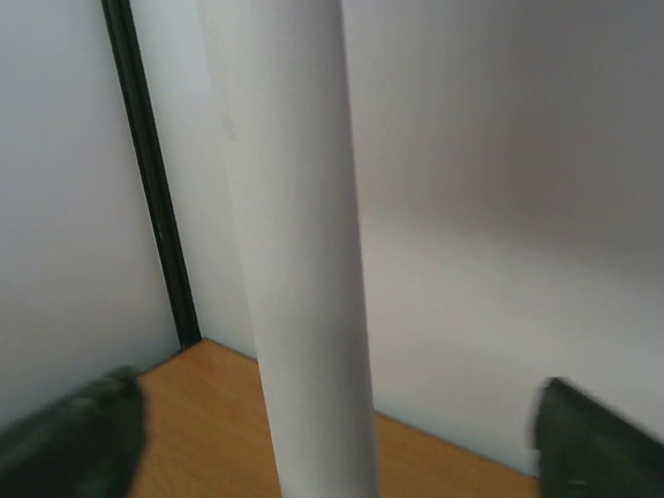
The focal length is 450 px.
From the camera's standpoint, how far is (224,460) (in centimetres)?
51.4

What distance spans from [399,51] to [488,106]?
0.096 metres

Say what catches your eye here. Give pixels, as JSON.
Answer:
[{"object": "close stand pole", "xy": [301, 250]}]

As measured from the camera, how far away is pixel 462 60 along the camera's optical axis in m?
0.365

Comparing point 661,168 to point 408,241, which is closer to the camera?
point 661,168

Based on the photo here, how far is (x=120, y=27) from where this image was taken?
636mm

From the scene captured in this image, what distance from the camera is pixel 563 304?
0.384 m

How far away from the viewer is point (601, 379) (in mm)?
386

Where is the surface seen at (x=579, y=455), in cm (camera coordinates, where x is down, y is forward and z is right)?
(3.7, 8.1, 4.4)

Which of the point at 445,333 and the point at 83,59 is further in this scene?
the point at 83,59

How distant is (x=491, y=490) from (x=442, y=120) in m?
0.360

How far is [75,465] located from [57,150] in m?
0.659

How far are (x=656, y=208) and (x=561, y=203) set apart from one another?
0.206 ft

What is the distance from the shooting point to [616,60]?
0.987 ft

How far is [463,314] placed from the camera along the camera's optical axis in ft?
1.477

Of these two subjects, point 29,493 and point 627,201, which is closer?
point 29,493

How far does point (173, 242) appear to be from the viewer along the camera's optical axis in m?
0.751

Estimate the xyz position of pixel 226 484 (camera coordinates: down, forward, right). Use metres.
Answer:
(0.250, 0.483, -0.112)
